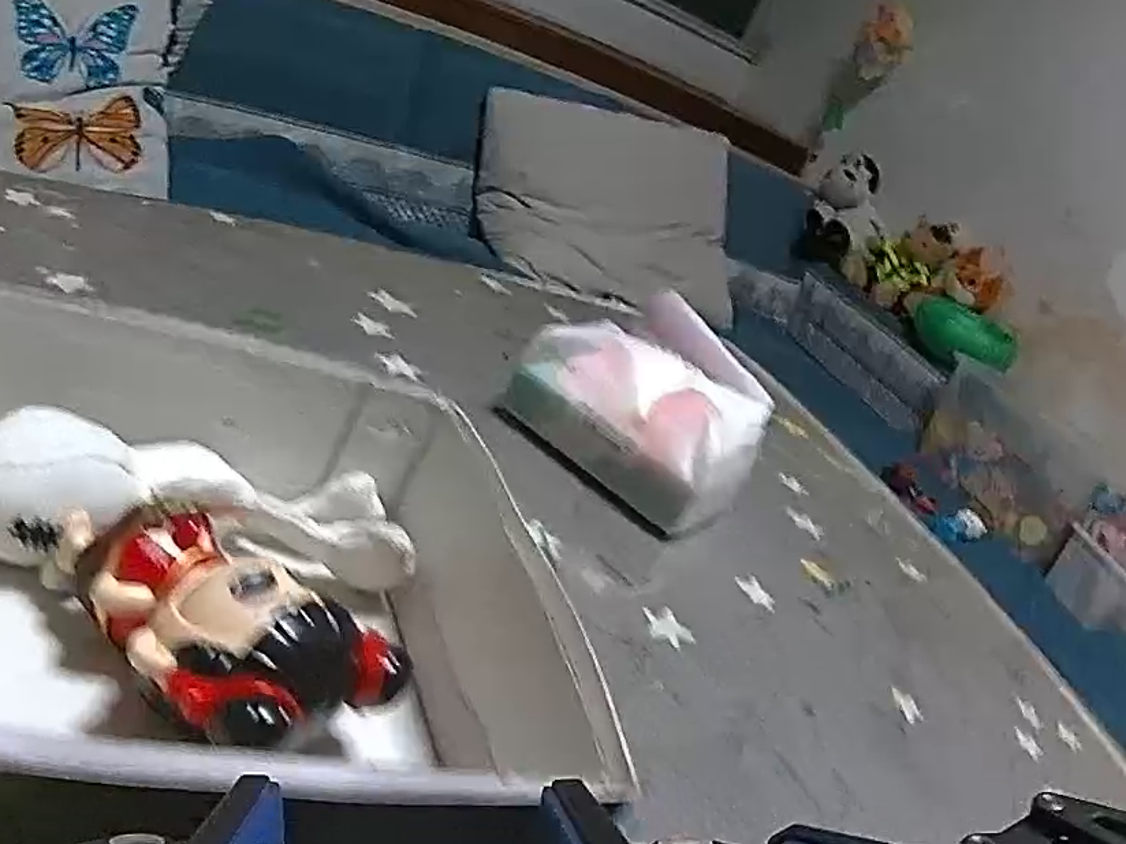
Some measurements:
In relation to the white plush rabbit, is the doll figurine right or left in the image? right
Where the pink-and-white tissue pack is the reference, is the doll figurine right or left of it in the photo? left
The pink-and-white tissue pack stays put while the white plush rabbit is moved to it. Is that move closer to the camera or farther from the camera? farther
